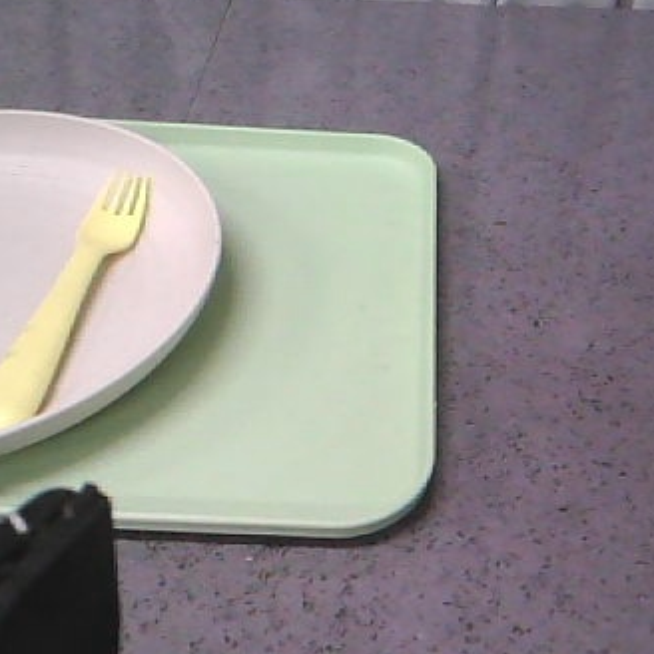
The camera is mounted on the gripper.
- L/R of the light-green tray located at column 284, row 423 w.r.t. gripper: Left.
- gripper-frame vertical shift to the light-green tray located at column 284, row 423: 11.2 centimetres down.
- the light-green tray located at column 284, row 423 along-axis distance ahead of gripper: 23.5 centimetres.
